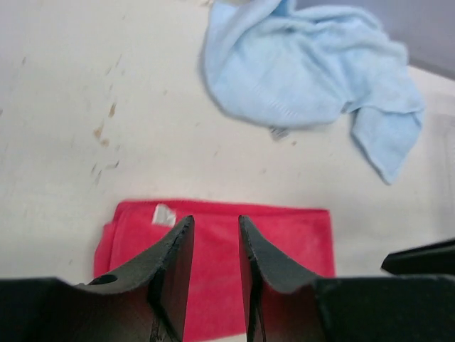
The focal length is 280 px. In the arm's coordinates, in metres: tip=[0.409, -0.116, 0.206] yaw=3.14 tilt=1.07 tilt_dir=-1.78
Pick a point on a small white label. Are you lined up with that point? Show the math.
Small white label: at (165, 216)
Spot straight below the gripper: (163, 223)
Offset right in the picture ≈ -0.002 m
Offset up in the picture ≈ 0.007 m
Picture right, in the arm's axes = (cos(yaw), sin(yaw)) = (cos(3.14), sin(3.14)) = (-1.000, 0.002)
Picture up, in the arm's axes = (-sin(yaw), cos(yaw)) = (-0.002, -1.000)
Move = offset right * picture right + offset up * picture up = -0.002 * (-1.000, 0.002) + 0.007 * (-0.002, -1.000) = (0.002, -0.007) m
Goal = tip + move = (0.409, -0.116) + (0.002, -0.007) = (0.411, -0.123) m
Distance to move = sqrt(0.002^2 + (-0.007)^2) = 0.007 m
Lined up (within 0.02 m)? 0.007 < 0.02, so yes
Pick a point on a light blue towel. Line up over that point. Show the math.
Light blue towel: at (283, 67)
Spot straight below the gripper: (163, 223)
Offset right in the picture ≈ 0.170 m
Offset up in the picture ≈ 0.239 m
Picture right, in the arm's axes = (cos(yaw), sin(yaw)) = (cos(3.14), sin(3.14)) = (-1.000, 0.002)
Picture up, in the arm's axes = (-sin(yaw), cos(yaw)) = (-0.002, -1.000)
Move = offset right * picture right + offset up * picture up = 0.170 * (-1.000, 0.002) + 0.239 * (-0.002, -1.000) = (-0.170, -0.239) m
Goal = tip + move = (0.409, -0.116) + (-0.170, -0.239) = (0.239, -0.355) m
Distance to move = sqrt((-0.170)^2 + (-0.239)^2) = 0.293 m
Already lined up (within 0.02 m)? 0.293 >= 0.02, so no
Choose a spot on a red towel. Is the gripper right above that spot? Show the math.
Red towel: at (301, 231)
Spot straight below the gripper: (163, 223)
Offset right in the picture ≈ 0.188 m
Offset up in the picture ≈ -0.011 m
Picture right, in the arm's axes = (cos(yaw), sin(yaw)) = (cos(3.14), sin(3.14)) = (-1.000, 0.002)
Picture up, in the arm's axes = (-sin(yaw), cos(yaw)) = (-0.002, -1.000)
Move = offset right * picture right + offset up * picture up = 0.188 * (-1.000, 0.002) + (-0.011) * (-0.002, -1.000) = (-0.188, 0.011) m
Goal = tip + move = (0.409, -0.116) + (-0.188, 0.011) = (0.221, -0.105) m
Distance to move = sqrt((-0.188)^2 + 0.011^2) = 0.188 m
Lined up (within 0.02 m)? 0.188 >= 0.02, so no
